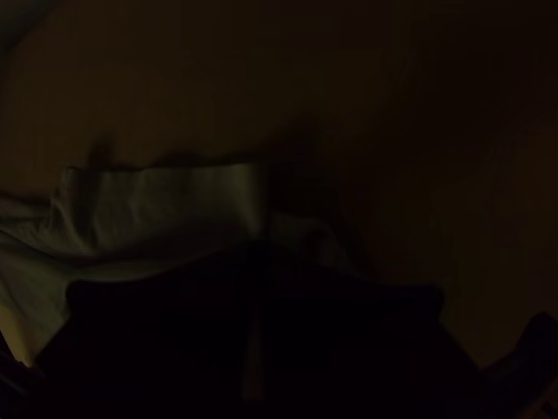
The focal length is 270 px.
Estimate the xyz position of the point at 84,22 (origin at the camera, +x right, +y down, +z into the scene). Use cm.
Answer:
(-17.1, -16.3, 14.4)

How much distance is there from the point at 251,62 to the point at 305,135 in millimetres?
50

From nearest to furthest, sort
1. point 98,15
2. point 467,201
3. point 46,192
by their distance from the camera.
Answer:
point 467,201 → point 98,15 → point 46,192

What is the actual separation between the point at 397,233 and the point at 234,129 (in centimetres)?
10.3

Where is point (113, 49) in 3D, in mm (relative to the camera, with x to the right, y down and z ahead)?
(-122, -117, 143)

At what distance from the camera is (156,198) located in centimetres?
13.2

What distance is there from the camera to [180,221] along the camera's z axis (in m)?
0.129

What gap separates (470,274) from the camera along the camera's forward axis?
126mm

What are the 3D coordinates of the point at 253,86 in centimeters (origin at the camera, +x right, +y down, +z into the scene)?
(-1.3, -6.5, 13.1)

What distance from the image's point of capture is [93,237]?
0.141m

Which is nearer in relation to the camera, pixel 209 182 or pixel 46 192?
pixel 209 182

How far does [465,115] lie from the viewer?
111 millimetres

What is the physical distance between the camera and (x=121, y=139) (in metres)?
0.154

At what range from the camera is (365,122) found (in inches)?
4.87

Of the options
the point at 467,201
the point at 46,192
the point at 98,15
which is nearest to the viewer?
the point at 467,201

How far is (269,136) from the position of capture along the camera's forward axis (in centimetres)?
13.4

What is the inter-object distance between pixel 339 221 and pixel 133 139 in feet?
0.451

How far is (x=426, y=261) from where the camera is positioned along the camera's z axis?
13.1 centimetres

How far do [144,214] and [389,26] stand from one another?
170mm

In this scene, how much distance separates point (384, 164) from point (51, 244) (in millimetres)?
230

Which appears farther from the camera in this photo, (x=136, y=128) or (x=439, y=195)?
(x=136, y=128)

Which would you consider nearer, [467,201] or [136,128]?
[467,201]

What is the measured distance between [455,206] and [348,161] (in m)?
0.066
